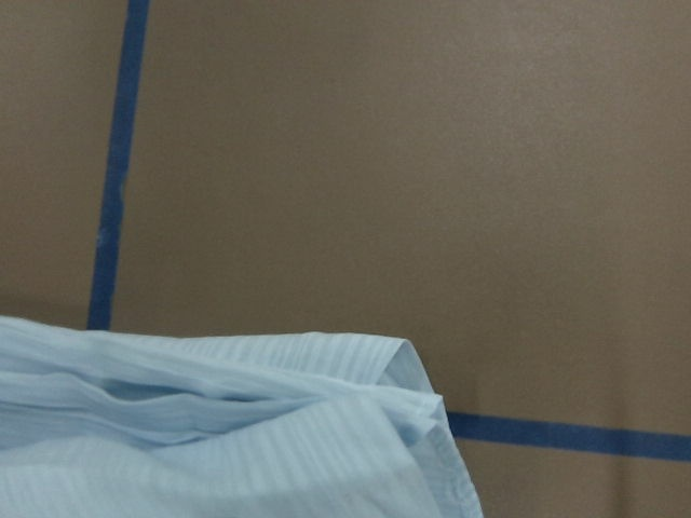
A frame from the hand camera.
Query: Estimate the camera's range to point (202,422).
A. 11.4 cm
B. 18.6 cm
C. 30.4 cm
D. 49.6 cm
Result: B
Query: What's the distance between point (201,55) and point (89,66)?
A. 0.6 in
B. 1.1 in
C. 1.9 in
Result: C
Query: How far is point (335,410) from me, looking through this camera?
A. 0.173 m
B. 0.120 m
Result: A
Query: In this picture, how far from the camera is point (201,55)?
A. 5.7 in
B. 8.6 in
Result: B
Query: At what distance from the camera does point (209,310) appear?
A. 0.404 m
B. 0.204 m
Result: B
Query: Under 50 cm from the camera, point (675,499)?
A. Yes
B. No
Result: A
